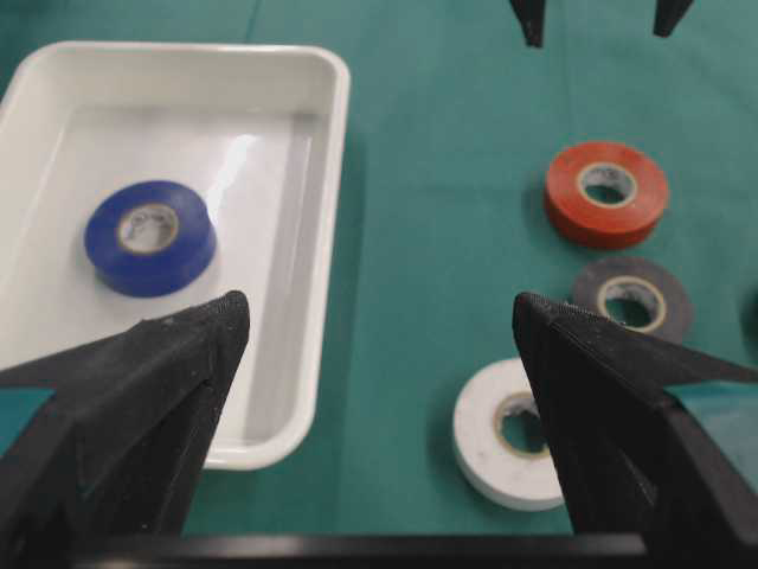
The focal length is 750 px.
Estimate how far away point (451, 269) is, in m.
0.465
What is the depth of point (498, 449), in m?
0.382
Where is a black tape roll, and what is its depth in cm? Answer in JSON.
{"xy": [633, 279], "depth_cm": 43.5}
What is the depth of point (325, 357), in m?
0.433
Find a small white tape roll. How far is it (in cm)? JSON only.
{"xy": [519, 480], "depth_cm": 37.2}
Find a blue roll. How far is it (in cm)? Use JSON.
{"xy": [148, 236], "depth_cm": 47.0}
